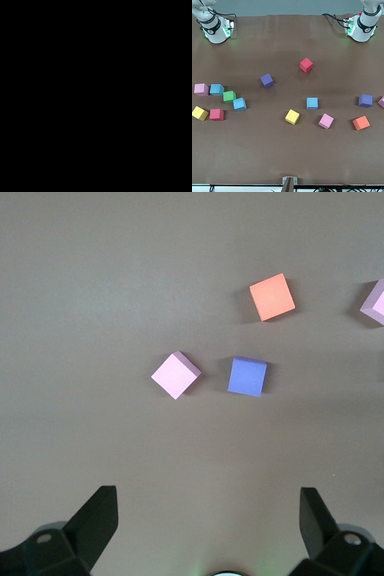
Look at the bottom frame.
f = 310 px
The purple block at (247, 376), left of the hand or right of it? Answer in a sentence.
With the gripper as reference, the purple block at (247, 376) sits to the right.

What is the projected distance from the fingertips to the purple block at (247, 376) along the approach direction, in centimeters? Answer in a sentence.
Moving straight along its axis, the tool tip reaches the level of the purple block at (247, 376) after 39.8 centimeters.

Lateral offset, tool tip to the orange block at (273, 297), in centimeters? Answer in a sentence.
Measured sideways from the fingers, the position of the orange block at (273, 297) is 8.6 centimeters right.

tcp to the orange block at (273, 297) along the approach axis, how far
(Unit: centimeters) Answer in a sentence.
Depth-wise, along the approach, the orange block at (273, 297) lies in front of the fingers by 37.9 centimeters.

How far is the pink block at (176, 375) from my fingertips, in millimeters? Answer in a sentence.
The distance from the fingertips to the pink block at (176, 375) is 416 millimeters.

